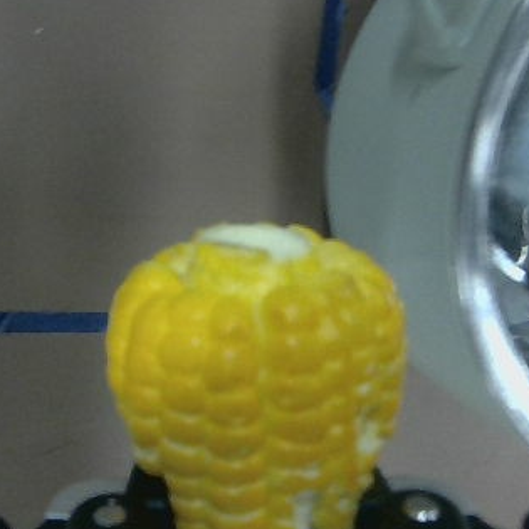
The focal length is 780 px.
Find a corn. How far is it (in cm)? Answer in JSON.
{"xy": [257, 336], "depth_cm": 10.9}
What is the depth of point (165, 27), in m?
0.349
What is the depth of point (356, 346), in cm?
11.3
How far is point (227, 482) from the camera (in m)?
0.112
